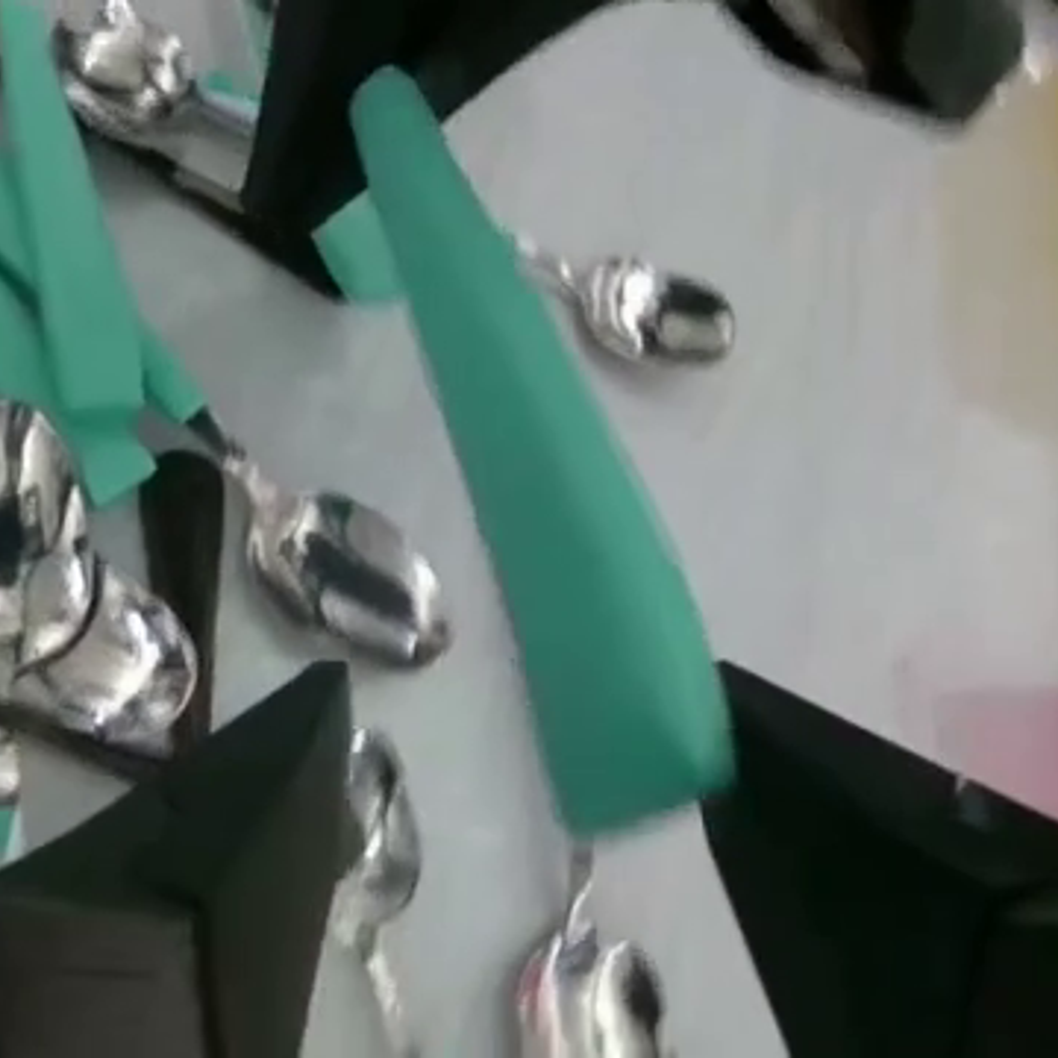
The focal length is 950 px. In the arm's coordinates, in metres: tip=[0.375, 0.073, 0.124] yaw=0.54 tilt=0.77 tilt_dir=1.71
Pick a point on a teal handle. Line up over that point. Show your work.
Teal handle: pixel (606, 618)
Where the gripper would land: (515, 696)
Offset right in the image: about -0.003 m
Offset up in the image: about 0.003 m
Image right, in the arm's axes = (cos(yaw), sin(yaw)) = (cos(0.54), sin(0.54)) = (0.858, 0.514)
Image up, in the arm's axes = (-sin(yaw), cos(yaw)) = (-0.514, 0.858)
Move = offset right * image right + offset up * image up = -0.003 * (0.858, 0.514) + 0.003 * (-0.514, 0.858) = (-0.004, 0.001) m
Goal = tip + move = (0.375, 0.073) + (-0.004, 0.001) = (0.371, 0.074) m
Distance to move = sqrt((-0.004)^2 + 0.001^2) = 0.004 m
Lined up already (within 0.02 m)? 0.004 < 0.02, so yes
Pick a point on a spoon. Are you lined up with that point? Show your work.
Spoon: pixel (377, 886)
Where the gripper would land: (515, 696)
Offset right in the image: about 0.025 m (as if seen from straight overhead; perspective puts the point's pixel left of the landing spot)
Offset up in the image: about -0.023 m
Image right, in the arm's axes = (cos(yaw), sin(yaw)) = (cos(0.54), sin(0.54)) = (0.858, 0.514)
Image up, in the arm's axes = (-sin(yaw), cos(yaw)) = (-0.514, 0.858)
Move = offset right * image right + offset up * image up = 0.025 * (0.858, 0.514) + (-0.023) * (-0.514, 0.858) = (0.033, -0.007) m
Goal = tip + move = (0.375, 0.073) + (0.033, -0.007) = (0.408, 0.066) m
Distance to move = sqrt(0.033^2 + (-0.007)^2) = 0.034 m
Lined up (within 0.02 m)? 0.034 >= 0.02, so no
